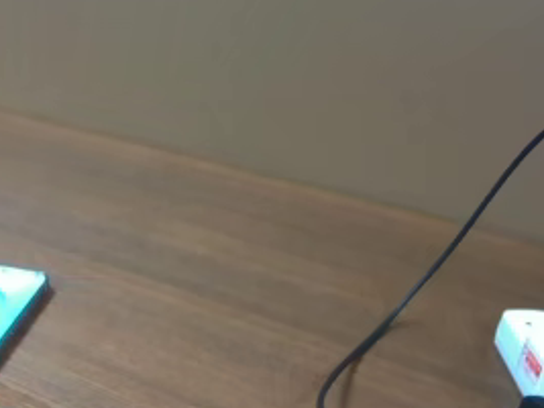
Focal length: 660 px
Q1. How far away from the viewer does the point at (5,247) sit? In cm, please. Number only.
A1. 49.1

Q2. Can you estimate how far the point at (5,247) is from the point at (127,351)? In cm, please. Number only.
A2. 15.8

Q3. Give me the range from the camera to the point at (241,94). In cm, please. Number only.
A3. 65.5

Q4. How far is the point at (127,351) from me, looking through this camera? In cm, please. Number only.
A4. 40.2

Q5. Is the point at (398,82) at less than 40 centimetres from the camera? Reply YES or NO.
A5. NO

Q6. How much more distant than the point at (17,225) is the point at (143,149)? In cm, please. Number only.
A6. 17.8

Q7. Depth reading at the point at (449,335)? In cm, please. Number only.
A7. 46.4

